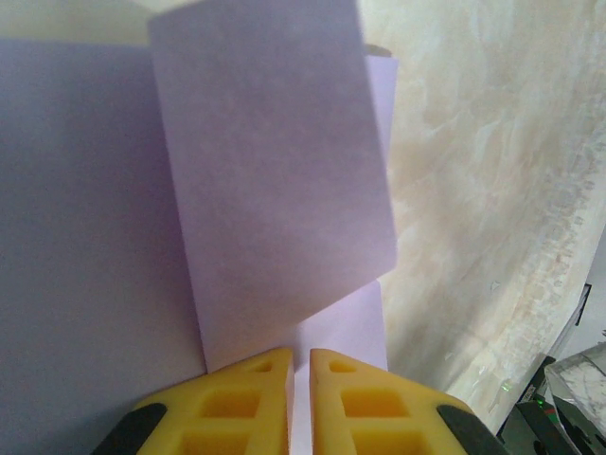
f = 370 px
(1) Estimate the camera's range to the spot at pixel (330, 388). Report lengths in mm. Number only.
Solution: 70
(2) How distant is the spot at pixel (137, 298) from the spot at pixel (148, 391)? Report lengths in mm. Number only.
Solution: 20
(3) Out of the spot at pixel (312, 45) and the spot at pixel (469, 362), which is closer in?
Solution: spot at pixel (312, 45)
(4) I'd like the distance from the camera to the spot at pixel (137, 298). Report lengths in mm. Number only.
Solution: 62
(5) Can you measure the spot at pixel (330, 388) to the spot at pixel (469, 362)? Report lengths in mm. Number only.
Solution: 181
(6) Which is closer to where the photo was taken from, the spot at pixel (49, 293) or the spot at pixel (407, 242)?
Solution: spot at pixel (49, 293)
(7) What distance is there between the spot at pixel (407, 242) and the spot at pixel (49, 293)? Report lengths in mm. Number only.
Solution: 100
